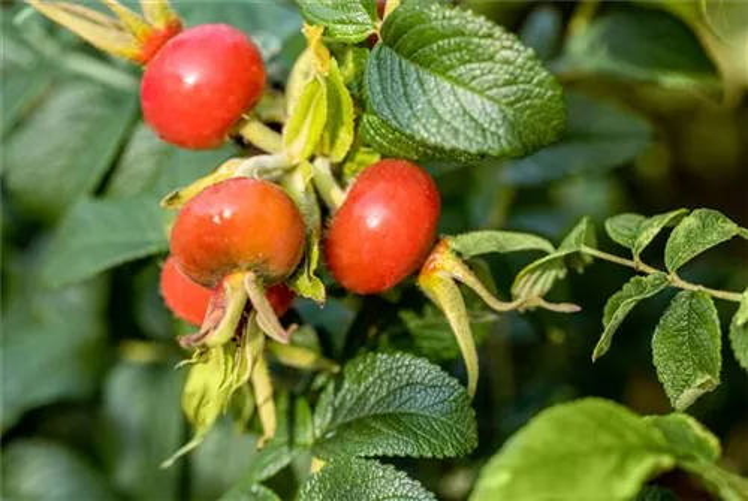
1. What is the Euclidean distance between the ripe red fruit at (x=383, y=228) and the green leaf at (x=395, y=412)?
3.5 centimetres
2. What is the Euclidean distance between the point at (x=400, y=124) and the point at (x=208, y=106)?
3.5 centimetres
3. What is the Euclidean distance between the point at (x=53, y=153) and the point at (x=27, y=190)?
1.0 centimetres
